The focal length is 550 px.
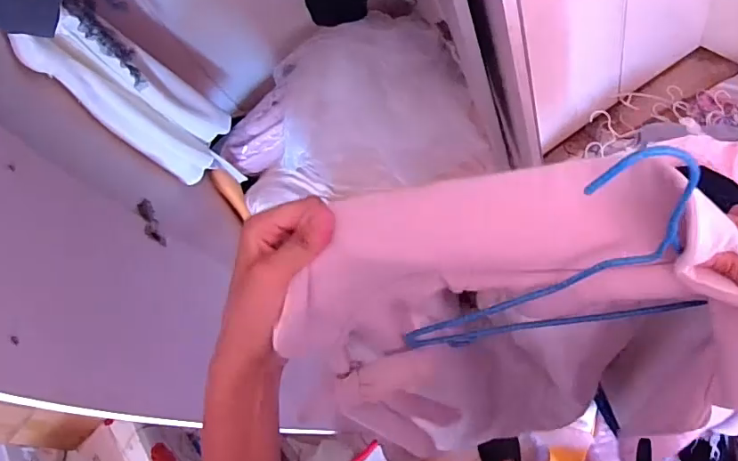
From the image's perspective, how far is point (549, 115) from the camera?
144.9cm

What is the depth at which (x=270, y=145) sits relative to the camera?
1.561m

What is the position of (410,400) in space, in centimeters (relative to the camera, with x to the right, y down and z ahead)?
(3.2, 14.8, 46.7)

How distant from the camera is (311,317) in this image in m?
0.367

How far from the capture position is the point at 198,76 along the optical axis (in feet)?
4.773

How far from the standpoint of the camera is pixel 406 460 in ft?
4.630

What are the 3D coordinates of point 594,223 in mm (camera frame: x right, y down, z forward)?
(145, -5, 333)

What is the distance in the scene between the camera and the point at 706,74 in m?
1.712

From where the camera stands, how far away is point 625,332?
1.645 feet

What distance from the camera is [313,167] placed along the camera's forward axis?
1593 mm

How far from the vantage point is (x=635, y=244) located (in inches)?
13.30

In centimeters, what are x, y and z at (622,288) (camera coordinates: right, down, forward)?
(17.4, 4.1, 34.9)
